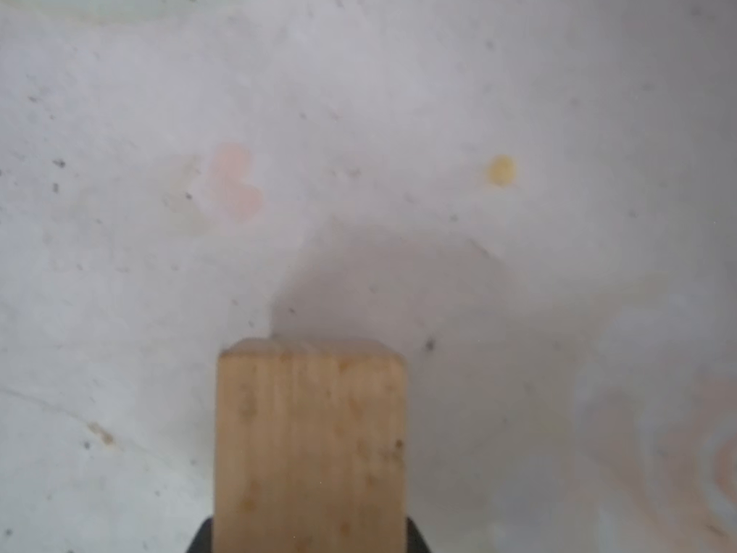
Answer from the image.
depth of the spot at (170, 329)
About 10.9 centimeters.

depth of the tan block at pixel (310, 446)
About 7.4 centimeters.

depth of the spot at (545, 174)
About 11.1 centimeters.

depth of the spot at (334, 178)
About 10.8 centimeters.

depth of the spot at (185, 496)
About 11.2 centimeters.

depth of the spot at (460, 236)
About 11.1 centimeters.

